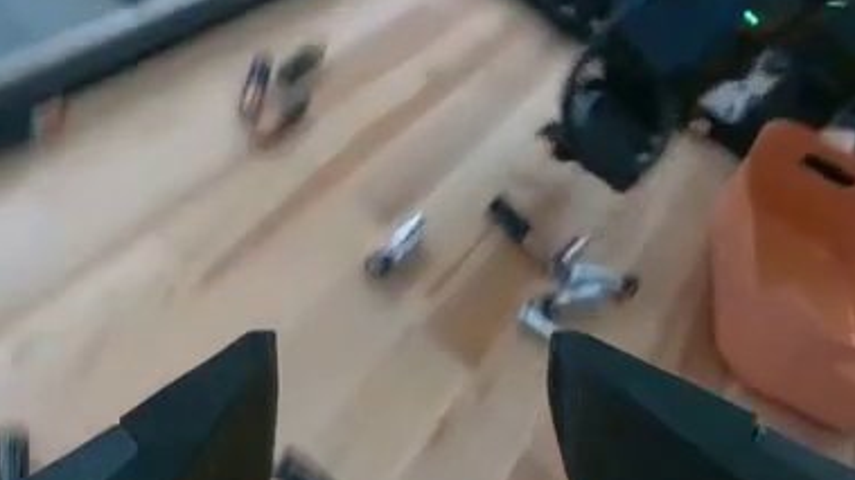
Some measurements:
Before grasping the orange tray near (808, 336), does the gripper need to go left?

no

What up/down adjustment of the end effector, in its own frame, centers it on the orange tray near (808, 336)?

It's 5 inches down.

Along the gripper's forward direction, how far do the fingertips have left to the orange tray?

About 11 inches along the axis.

